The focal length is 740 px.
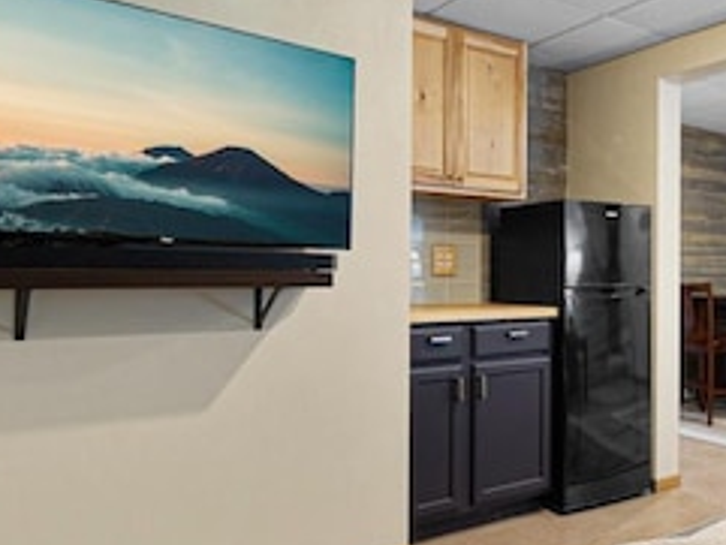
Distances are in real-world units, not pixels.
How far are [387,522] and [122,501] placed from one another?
924 mm

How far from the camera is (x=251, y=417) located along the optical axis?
103 inches

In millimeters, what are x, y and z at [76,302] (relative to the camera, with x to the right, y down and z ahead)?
(-782, 92, 2420)

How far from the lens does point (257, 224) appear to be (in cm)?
249

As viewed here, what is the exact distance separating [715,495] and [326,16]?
9.24 ft

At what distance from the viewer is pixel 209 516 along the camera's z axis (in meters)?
2.55

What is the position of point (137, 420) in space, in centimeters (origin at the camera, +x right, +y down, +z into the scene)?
(-64, 45, 248)

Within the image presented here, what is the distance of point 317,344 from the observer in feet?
8.96

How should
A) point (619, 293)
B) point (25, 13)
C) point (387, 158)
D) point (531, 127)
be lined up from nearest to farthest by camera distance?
point (25, 13) < point (387, 158) < point (619, 293) < point (531, 127)

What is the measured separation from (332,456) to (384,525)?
1.17 feet

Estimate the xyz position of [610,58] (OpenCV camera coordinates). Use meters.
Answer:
(1.40, -1.20, 3.92)

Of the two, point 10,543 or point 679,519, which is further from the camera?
point 679,519

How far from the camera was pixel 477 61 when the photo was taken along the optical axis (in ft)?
11.6

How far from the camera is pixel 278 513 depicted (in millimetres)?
2646

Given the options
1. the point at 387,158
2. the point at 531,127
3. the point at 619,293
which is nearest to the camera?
the point at 387,158

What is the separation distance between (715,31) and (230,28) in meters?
2.25

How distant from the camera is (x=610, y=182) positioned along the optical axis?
390 centimetres

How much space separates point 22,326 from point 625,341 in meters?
2.49

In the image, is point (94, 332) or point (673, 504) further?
point (673, 504)

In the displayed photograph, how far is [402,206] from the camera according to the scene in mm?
2885

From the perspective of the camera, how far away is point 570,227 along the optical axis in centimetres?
333

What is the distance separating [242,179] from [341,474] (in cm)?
111
